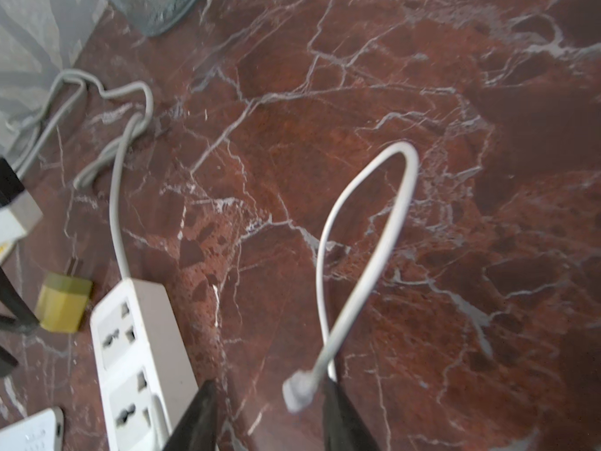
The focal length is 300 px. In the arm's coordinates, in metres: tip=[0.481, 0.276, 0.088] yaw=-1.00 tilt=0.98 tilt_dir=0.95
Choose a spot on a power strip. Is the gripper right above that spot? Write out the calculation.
Power strip: pixel (147, 380)
Going straight down, the gripper lands at: (339, 383)
Offset right in the picture ≈ -0.109 m
Offset up in the picture ≈ -0.001 m
Picture right, in the arm's axes = (cos(yaw), sin(yaw)) = (cos(-1.00), sin(-1.00)) = (0.540, -0.841)
Picture up, in the arm's axes = (-sin(yaw), cos(yaw)) = (0.841, 0.540)
Move = offset right × picture right + offset up × picture up = -0.109 × (0.540, -0.841) + (-0.001) × (0.841, 0.540) = (-0.060, 0.091) m
New position = tip + move = (0.481, 0.276) + (-0.060, 0.091) = (0.421, 0.367) m
Length of the move = √((-0.060)² + 0.091²) = 0.109 m
Lined up (within 0.02 m)? 0.109 ≥ 0.02, so no
